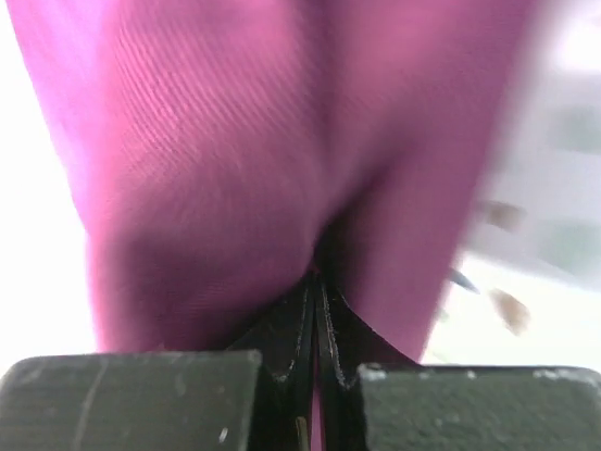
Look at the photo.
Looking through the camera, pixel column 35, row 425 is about 31 mm away.
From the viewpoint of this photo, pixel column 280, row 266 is 127 mm away.
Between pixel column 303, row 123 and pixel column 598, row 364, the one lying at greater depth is pixel column 598, row 364.
